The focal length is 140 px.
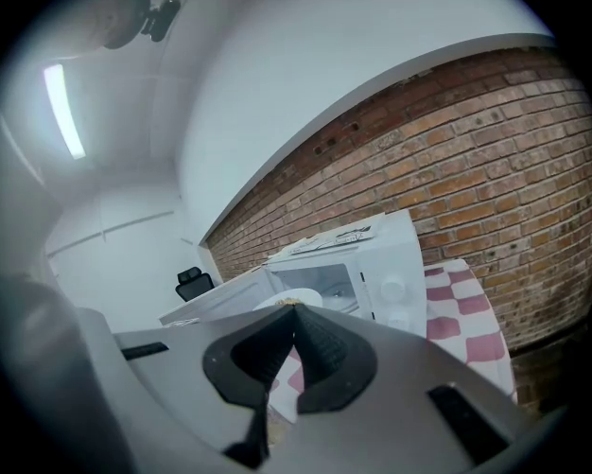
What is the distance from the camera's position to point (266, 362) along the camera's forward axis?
0.236ft

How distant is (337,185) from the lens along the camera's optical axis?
1.967 ft

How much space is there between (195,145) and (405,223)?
184.4cm

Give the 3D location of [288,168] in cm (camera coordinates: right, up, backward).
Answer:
(-3.9, 36.9, -72.9)

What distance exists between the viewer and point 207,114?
866 millimetres

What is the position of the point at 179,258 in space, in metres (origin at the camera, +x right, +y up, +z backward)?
(-1.904, -0.362, -1.949)

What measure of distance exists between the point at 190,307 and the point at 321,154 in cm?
75.0

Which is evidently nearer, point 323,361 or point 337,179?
point 323,361

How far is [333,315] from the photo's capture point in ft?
0.28

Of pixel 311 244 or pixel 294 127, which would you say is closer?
pixel 311 244

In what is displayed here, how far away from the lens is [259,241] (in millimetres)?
1117

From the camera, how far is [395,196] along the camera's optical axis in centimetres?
46.4

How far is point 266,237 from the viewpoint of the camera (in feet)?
3.44

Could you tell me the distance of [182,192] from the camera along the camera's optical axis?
1963 mm

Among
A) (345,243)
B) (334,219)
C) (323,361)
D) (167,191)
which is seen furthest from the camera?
(167,191)

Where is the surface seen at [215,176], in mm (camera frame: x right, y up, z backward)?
(-659, 490, -1022)

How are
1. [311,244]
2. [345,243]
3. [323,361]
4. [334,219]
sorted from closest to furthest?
[323,361]
[345,243]
[311,244]
[334,219]

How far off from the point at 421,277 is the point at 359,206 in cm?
45.5

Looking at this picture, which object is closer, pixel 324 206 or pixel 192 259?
pixel 324 206

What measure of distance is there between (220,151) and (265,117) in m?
0.51

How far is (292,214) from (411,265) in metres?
0.69

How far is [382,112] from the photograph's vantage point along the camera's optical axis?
0.38 m

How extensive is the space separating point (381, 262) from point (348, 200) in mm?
447
